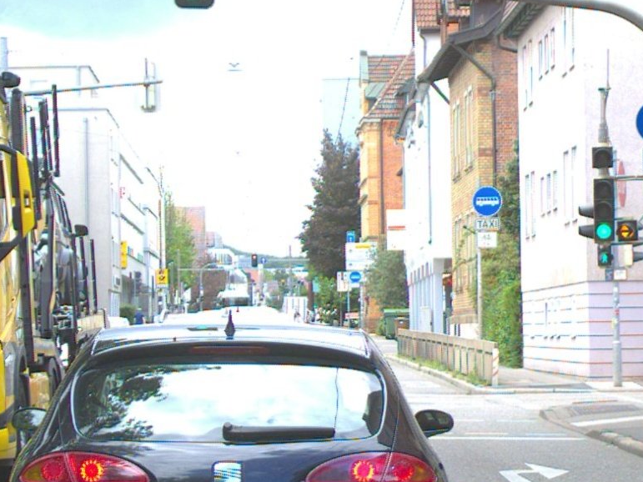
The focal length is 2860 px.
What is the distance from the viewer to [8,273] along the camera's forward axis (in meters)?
24.0

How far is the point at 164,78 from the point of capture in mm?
53444

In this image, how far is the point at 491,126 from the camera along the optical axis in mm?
80099

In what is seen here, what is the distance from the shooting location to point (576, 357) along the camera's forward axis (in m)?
58.6

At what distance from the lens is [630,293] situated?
5199cm

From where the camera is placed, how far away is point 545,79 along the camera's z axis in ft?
212

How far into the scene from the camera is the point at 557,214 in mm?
62523

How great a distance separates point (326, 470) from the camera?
1001 centimetres

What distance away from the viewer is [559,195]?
62393 mm
